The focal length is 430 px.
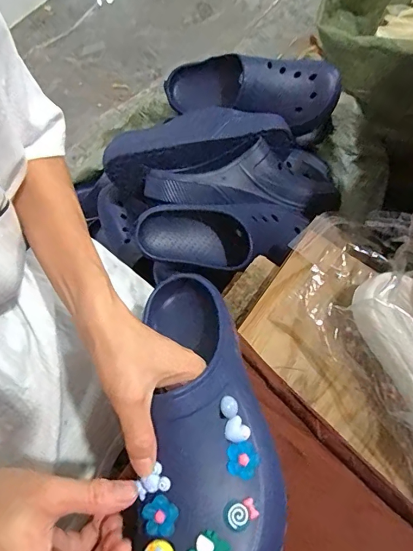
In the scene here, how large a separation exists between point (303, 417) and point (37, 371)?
0.263 metres

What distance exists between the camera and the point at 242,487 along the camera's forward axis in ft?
0.960

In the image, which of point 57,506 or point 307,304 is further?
point 307,304

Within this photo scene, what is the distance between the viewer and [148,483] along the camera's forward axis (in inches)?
11.39

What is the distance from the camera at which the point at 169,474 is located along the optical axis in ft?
0.953

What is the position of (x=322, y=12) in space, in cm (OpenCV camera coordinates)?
(28.3, -64.5, 106.4)

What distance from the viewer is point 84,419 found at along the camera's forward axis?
485 millimetres

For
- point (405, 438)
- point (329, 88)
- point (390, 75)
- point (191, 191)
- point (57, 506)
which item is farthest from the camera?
point (390, 75)

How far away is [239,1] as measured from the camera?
5.470ft

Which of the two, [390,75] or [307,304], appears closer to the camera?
[307,304]

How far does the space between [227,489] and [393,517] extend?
0.609ft

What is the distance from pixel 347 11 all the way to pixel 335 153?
45.7 cm

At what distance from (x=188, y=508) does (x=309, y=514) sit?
0.488 ft

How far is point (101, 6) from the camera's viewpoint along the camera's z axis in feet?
5.580

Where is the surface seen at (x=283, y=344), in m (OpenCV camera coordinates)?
(0.076, 0.069, 0.424)

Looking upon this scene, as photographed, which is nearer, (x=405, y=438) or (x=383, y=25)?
(x=405, y=438)

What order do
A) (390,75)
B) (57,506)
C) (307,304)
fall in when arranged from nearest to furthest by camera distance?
1. (57,506)
2. (307,304)
3. (390,75)

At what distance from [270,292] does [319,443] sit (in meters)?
0.152

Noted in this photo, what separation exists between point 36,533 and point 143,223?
0.413m

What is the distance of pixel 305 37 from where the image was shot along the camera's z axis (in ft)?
5.219

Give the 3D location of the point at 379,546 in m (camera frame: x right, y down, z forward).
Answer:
(0.150, 0.235, 0.367)

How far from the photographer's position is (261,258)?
1.621 ft

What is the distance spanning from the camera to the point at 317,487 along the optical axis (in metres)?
0.382
